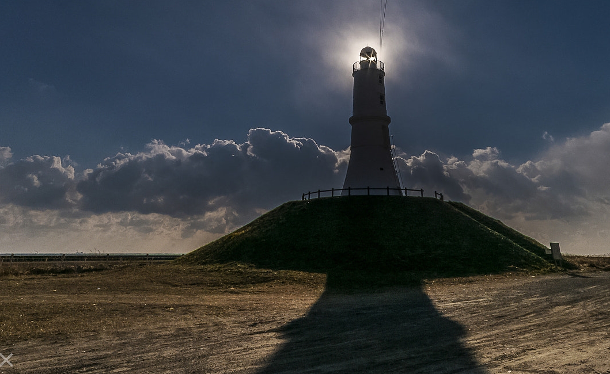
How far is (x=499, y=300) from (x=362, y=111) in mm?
32297

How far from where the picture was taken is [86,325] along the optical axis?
12.5 meters

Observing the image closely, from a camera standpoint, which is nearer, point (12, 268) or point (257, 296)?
point (257, 296)

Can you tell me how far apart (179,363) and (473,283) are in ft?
62.0

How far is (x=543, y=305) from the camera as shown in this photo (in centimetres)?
1363

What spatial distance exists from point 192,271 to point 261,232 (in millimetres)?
8301

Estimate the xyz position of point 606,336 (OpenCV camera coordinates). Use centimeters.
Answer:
(717, 352, 907)

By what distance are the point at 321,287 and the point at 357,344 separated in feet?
44.2

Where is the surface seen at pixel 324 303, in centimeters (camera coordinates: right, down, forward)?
(92, 493, 1710)

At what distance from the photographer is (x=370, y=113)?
146ft

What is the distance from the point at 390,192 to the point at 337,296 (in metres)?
24.7

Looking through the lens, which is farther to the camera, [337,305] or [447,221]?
[447,221]

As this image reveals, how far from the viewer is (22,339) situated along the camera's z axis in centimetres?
1069

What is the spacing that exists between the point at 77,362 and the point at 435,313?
1010cm

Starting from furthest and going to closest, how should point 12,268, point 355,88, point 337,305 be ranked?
point 355,88 > point 12,268 > point 337,305

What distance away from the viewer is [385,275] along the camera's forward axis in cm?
2541

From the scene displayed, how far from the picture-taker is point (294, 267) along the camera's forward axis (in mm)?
28411

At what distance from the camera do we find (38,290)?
21523 mm

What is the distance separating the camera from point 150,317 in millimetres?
13961

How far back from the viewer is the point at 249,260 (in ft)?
102

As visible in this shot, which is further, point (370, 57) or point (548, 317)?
point (370, 57)

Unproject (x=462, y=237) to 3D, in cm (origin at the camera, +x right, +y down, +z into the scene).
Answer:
(1346, 422, 3275)

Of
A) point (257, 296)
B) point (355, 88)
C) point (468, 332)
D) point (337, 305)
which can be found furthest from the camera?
point (355, 88)
